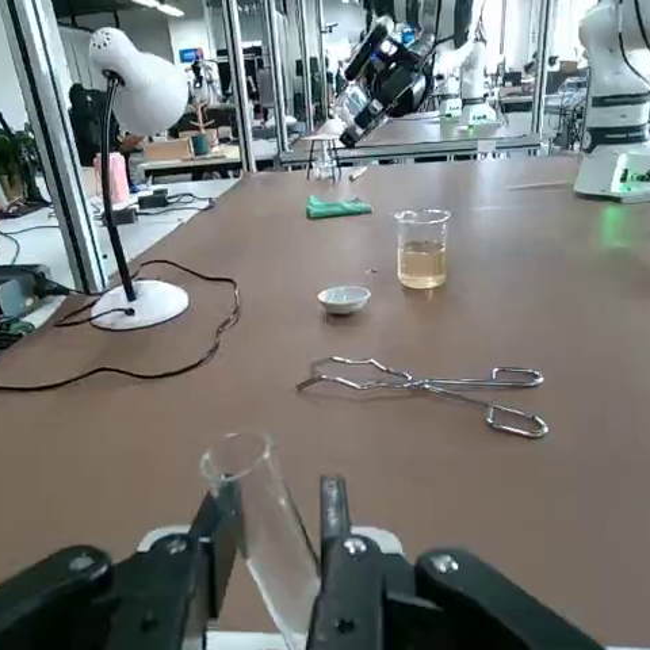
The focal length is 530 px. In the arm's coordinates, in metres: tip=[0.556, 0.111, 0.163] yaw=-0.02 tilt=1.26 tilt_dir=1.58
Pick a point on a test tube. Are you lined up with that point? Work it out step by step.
Test tube: pixel (259, 522)
Going straight down, the gripper lands at: (280, 502)
Error right in the picture ≈ -0.004 m
Error up in the picture ≈ -0.019 m
Picture right, in the arm's axes = (cos(yaw), sin(yaw)) = (cos(-0.02), sin(-0.02)) = (1.000, -0.020)
Picture up, in the arm's axes = (-sin(yaw), cos(yaw)) = (0.020, 1.000)
Move = error right * picture right + error up * picture up = -0.004 * (1.000, -0.020) + (-0.019) * (0.020, 1.000) = (-0.004, -0.019) m
Target = tip + move = (0.556, 0.111) + (-0.004, -0.019) = (0.552, 0.092) m
Distance to move = sqrt((-0.004)^2 + (-0.019)^2) = 0.019 m
Lined up (within 0.02 m)? 0.019 < 0.02, so yes
